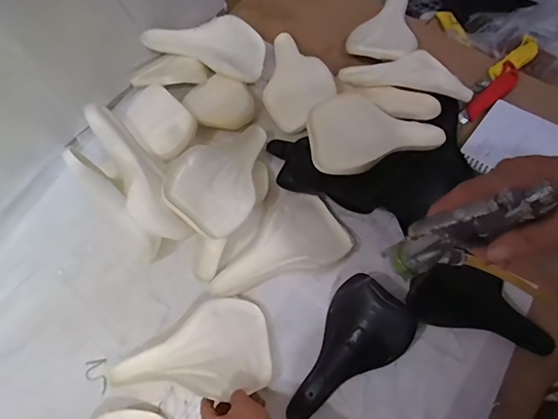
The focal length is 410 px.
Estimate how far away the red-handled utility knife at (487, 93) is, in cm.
73.2
